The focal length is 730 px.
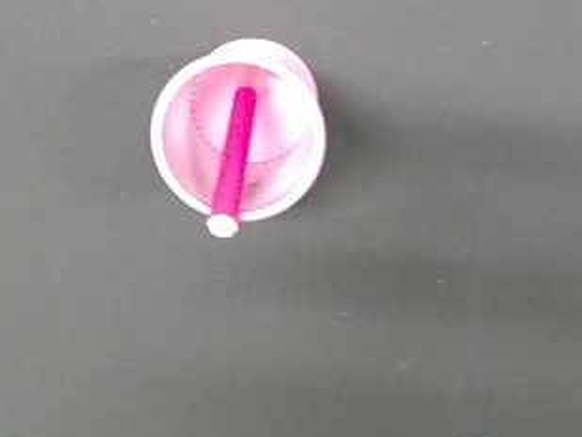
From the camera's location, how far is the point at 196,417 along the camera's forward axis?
555mm

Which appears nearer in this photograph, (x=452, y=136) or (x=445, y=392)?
(x=452, y=136)

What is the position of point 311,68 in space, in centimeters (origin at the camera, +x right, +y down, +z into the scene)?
(1.3, -9.5, 46.3)

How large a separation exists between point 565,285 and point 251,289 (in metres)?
0.220

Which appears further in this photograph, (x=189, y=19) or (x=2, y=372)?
(x=2, y=372)

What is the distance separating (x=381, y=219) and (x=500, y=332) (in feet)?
0.402

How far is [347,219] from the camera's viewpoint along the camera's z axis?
0.496m

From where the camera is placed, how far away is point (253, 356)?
0.535m

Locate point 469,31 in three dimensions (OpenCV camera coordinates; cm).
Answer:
(11.1, -11.6, 45.1)

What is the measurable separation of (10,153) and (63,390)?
0.608 ft

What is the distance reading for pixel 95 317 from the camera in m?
0.528

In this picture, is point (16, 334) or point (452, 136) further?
point (16, 334)

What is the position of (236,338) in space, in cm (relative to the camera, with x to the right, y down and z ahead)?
(-4.0, 8.7, 53.0)

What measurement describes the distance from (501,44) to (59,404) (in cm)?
40.9

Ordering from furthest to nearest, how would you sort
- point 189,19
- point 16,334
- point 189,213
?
point 16,334, point 189,213, point 189,19

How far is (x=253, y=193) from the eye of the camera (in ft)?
1.394

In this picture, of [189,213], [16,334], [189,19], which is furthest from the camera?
[16,334]

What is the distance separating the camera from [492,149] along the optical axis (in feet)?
1.565

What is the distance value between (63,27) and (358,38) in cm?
18.6

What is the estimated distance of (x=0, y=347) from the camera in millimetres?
540

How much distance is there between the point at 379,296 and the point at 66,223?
0.224m

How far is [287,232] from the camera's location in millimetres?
501

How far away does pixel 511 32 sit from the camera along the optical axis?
451mm
